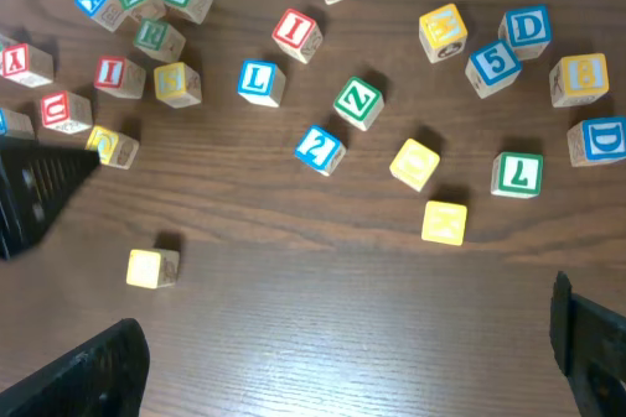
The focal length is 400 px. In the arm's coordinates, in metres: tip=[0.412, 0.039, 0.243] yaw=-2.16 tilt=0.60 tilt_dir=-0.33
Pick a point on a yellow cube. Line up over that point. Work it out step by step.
Yellow cube: at (443, 224)
Spot straight below the gripper: (388, 277)
Offset right in the image ≈ 0.043 m
Offset up in the image ≈ 0.042 m
Image right, in the arm's axes = (cos(yaw), sin(yaw)) = (cos(-2.16), sin(-2.16)) = (-0.556, -0.831)
Image up, in the arm's axes = (-sin(yaw), cos(yaw)) = (0.831, -0.556)
Move = offset right · image right + offset up · image up = 0.043 · (-0.556, -0.831) + 0.042 · (0.831, -0.556) = (0.011, -0.059) m
Goal = tip + move = (0.412, 0.039) + (0.011, -0.059) = (0.423, -0.020) m
Distance to move = √(0.011² + (-0.059)²) = 0.060 m
Lined up before the move (within 0.02 m)? 0.060 ≥ 0.02, so no
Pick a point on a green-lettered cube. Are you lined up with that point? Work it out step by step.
Green-lettered cube: at (360, 100)
Spot straight below the gripper: (388, 277)
Offset right in the image ≈ -0.020 m
Offset up in the image ≈ 0.143 m
Image right, in the arm's axes = (cos(yaw), sin(yaw)) = (cos(-2.16), sin(-2.16)) = (-0.556, -0.831)
Image up, in the arm's axes = (-sin(yaw), cos(yaw)) = (0.831, -0.556)
Move = offset right · image right + offset up · image up = -0.020 · (-0.556, -0.831) + 0.143 · (0.831, -0.556) = (0.130, -0.063) m
Goal = tip + move = (0.412, 0.039) + (0.130, -0.063) = (0.542, -0.024) m
Distance to move = √(0.130² + (-0.063)²) = 0.144 m
Lined up (within 0.02 m)? 0.144 ≥ 0.02, so no
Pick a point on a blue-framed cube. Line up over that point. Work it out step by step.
Blue-framed cube: at (319, 150)
Spot straight below the gripper: (388, 277)
Offset right in the image ≈ -0.054 m
Offset up in the image ≈ 0.103 m
Image right, in the arm's axes = (cos(yaw), sin(yaw)) = (cos(-2.16), sin(-2.16)) = (-0.556, -0.831)
Image up, in the arm's axes = (-sin(yaw), cos(yaw)) = (0.831, -0.556)
Move = offset right · image right + offset up · image up = -0.054 · (-0.556, -0.831) + 0.103 · (0.831, -0.556) = (0.116, -0.012) m
Goal = tip + move = (0.412, 0.039) + (0.116, -0.012) = (0.528, 0.027) m
Distance to move = √(0.116² + (-0.012)²) = 0.117 m
Lined up before the move (within 0.02 m)? 0.117 ≥ 0.02, so no
